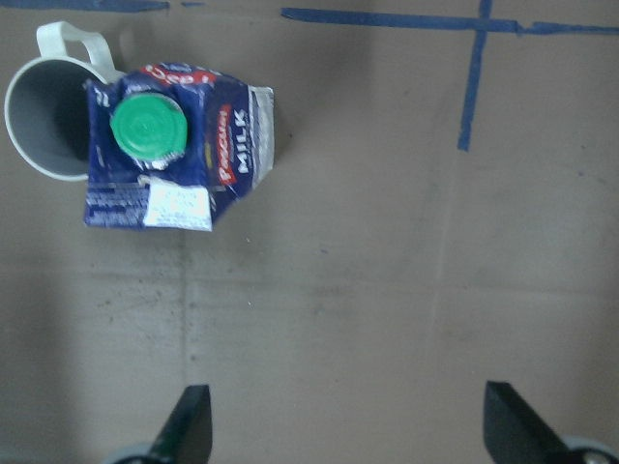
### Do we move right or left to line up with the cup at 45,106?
It's left for the cup at 45,106.

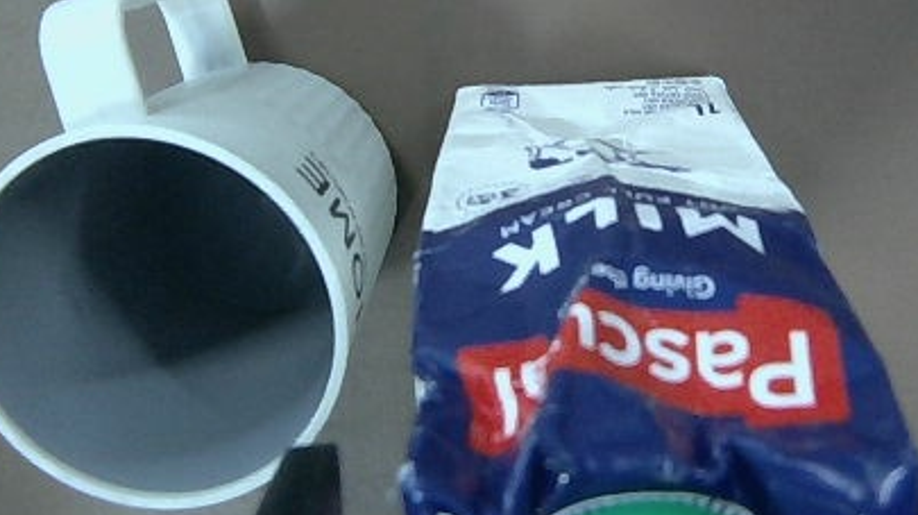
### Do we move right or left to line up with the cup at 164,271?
It's left for the cup at 164,271.

